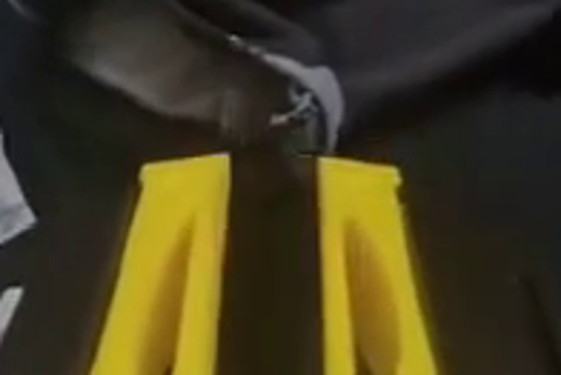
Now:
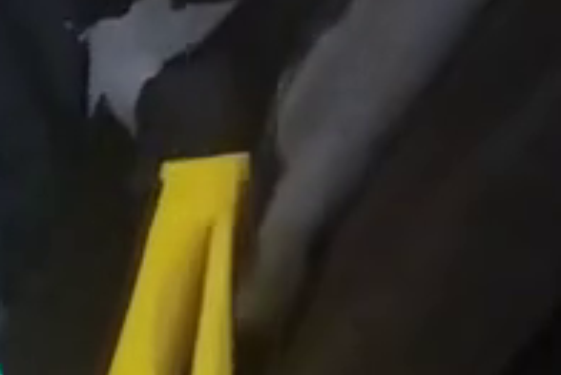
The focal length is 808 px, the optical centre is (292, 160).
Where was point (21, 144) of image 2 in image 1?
out of view
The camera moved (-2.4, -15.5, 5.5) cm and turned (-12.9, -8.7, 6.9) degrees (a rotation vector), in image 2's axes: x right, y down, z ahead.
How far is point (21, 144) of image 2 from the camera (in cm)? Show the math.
Same point in image 1: out of view, so can't triangulate
Depth by eye ≈ 27.7 cm
